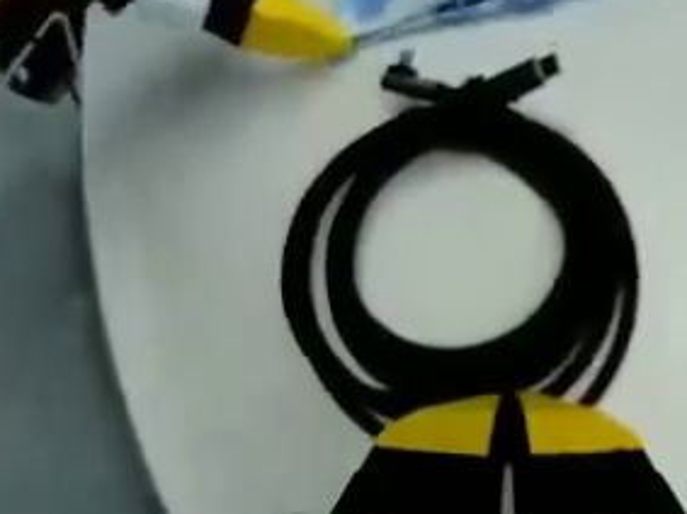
Q1. What is the depth value of the spot at pixel x=608, y=110?
(1) 8.0in (2) 5.7in
A1. 2

Q2. From the camera, how far is the spot at pixel x=353, y=224?
(1) 38.6in (2) 21.5in (3) 6.6in (4) 11.9in
A2. 3

Q3. Is the spot at pixel x=474, y=229 or the spot at pixel x=112, y=20 the nearer one?
(1) the spot at pixel x=112, y=20 (2) the spot at pixel x=474, y=229
A3. 2

